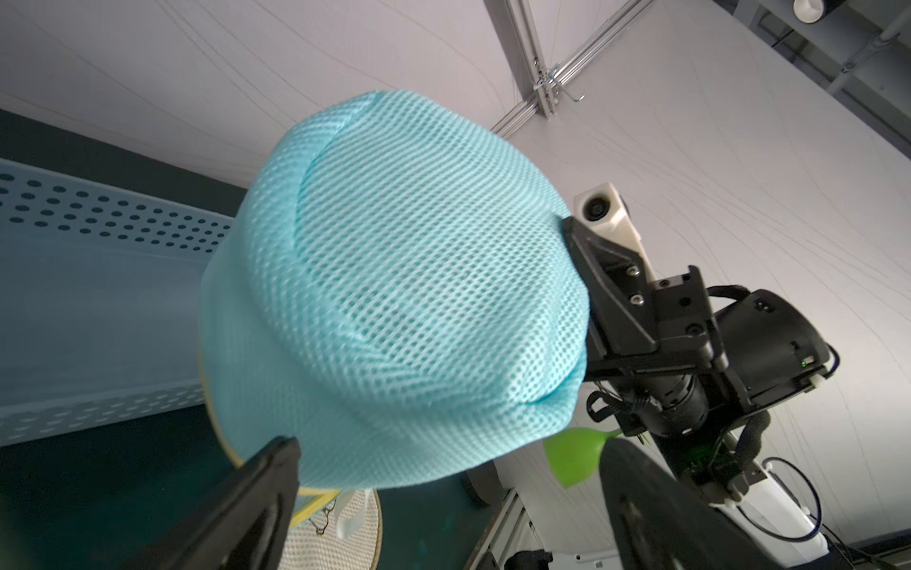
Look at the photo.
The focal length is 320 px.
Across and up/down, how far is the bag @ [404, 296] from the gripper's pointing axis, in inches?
Left: 0.6 in, up: 1.4 in

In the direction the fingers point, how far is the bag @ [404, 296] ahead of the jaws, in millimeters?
29 mm

